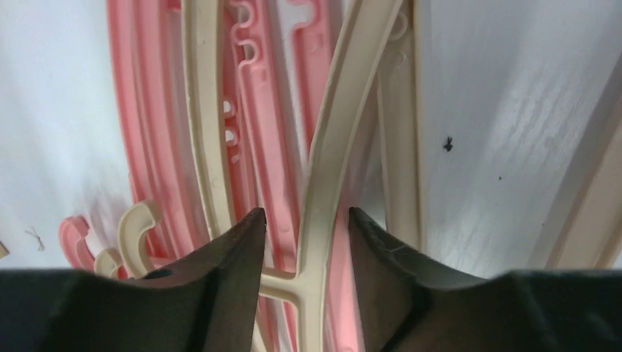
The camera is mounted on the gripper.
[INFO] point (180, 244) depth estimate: 19 cm
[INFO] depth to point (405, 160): 13 cm
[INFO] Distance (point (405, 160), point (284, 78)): 6 cm
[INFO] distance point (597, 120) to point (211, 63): 14 cm
